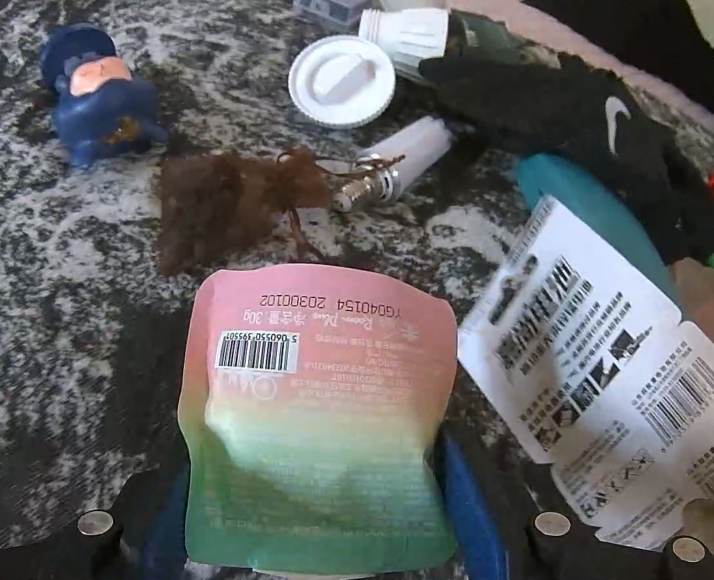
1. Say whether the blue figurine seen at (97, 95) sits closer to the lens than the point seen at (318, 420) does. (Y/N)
N.
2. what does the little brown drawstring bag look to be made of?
It looks like a thin, sheer mesh fabric, similar to organza.
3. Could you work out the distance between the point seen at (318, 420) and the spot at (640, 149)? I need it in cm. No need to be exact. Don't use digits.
Twenty-seven centimetres.
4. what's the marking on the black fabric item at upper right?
It has a white swoosh logo.
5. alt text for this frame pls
A gripper's blue-lined jaws at a pouch, with a toy figure, a small bag, a bulb and printed cards scattered on a mottled surface.
